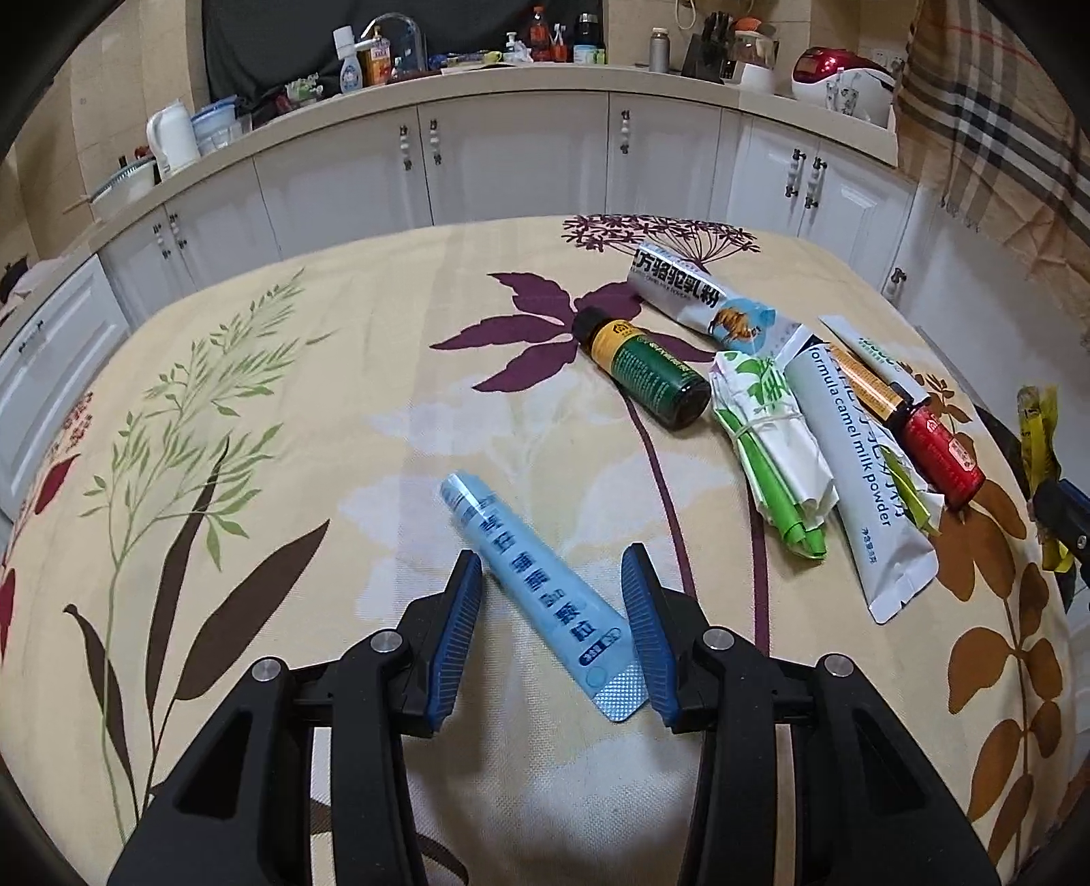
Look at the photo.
1. More than 4 centimetres wide: is that true of the blue tube? Answer yes or no.
no
2. Next, the distance between the floral cloth located at column 236, row 499 and the blue tube located at column 584, row 632. A rough figure will do. Write numbers in words.
fifteen centimetres
3. Which one is closer to the lens, the floral cloth located at column 236, row 499 or the blue tube, in this image?
the blue tube
